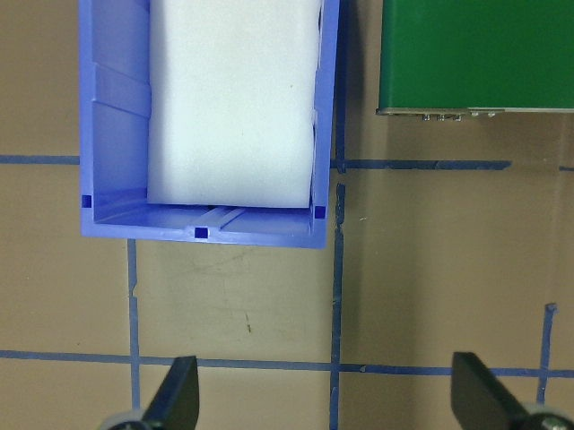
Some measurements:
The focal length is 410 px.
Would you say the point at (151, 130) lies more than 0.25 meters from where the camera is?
Yes.

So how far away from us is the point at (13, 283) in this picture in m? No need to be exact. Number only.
0.50

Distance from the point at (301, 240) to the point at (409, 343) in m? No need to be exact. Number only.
0.23

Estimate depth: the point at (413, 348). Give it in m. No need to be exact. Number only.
0.47

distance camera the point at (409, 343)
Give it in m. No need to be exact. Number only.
0.47

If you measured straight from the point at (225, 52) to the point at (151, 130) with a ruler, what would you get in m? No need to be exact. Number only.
0.11

